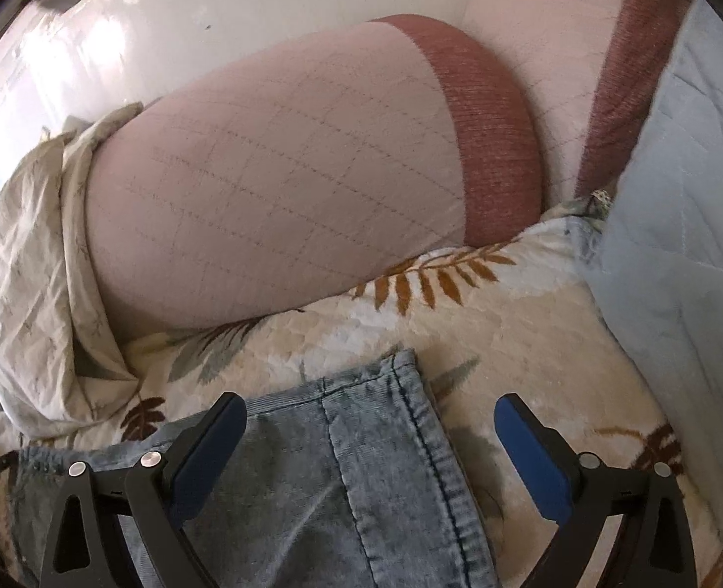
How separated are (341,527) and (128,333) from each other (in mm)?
269

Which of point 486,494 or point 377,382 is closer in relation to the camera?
point 486,494

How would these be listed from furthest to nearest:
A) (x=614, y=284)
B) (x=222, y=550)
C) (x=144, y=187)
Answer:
(x=144, y=187) → (x=614, y=284) → (x=222, y=550)

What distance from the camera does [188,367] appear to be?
0.781ft

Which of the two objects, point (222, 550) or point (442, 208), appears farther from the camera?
point (442, 208)

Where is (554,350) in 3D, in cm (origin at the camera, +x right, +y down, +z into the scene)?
(13.3, 3.7, 17.7)

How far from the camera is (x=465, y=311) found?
0.699ft

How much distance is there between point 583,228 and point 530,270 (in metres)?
0.068

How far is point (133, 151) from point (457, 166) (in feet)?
0.901

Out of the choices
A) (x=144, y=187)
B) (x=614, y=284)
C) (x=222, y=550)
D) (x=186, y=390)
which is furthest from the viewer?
(x=186, y=390)

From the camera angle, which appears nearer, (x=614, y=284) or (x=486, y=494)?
(x=486, y=494)

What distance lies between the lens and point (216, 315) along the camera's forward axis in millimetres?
251

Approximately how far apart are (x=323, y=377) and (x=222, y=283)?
11.6 cm

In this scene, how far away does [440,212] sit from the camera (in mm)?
226

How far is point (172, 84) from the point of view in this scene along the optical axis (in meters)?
0.314

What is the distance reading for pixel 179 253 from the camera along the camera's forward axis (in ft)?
0.705

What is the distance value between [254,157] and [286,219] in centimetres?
5.4

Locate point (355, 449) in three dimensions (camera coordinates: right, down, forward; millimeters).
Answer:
(-4, 90, 162)

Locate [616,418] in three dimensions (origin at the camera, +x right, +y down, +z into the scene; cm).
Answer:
(16.7, 7.9, 13.4)

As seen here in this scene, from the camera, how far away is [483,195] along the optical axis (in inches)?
8.73

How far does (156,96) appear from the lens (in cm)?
31.6

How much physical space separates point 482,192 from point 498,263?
0.193 feet

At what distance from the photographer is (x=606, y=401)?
14.3cm
